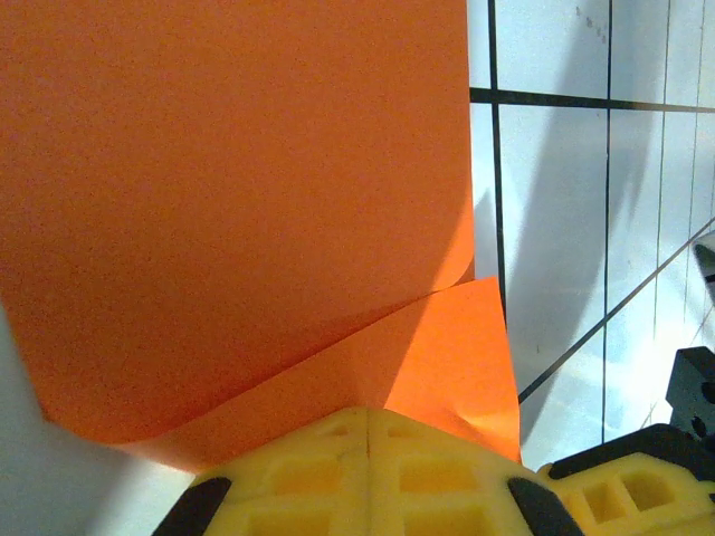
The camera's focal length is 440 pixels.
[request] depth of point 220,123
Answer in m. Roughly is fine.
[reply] around 0.07 meters
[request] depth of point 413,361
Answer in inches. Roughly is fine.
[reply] around 4 inches
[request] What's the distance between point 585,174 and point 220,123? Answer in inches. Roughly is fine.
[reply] around 6 inches
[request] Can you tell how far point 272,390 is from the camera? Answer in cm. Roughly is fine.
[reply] around 8 centimeters
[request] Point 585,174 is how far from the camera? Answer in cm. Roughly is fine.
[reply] around 18 centimeters
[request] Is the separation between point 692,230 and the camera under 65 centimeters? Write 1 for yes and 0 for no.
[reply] 1
